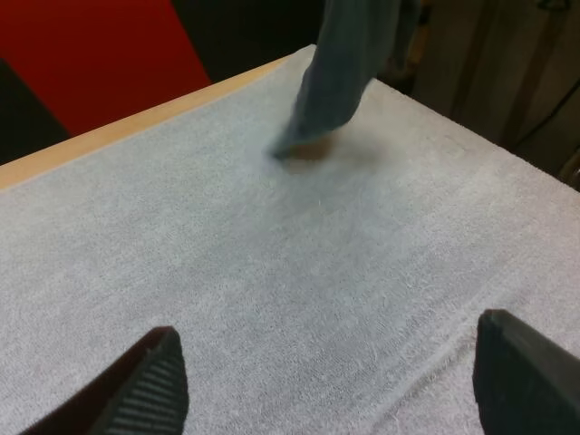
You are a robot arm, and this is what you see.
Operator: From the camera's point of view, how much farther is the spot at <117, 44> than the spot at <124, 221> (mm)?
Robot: 503 millimeters
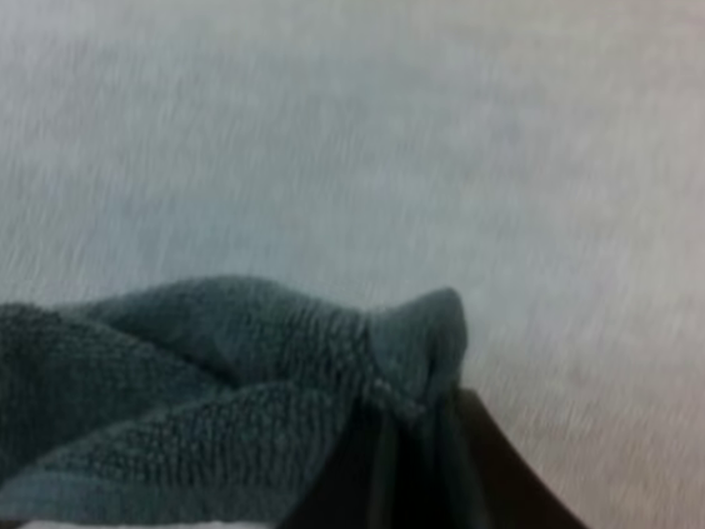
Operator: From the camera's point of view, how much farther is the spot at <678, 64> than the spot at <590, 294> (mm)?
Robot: 73 millimeters
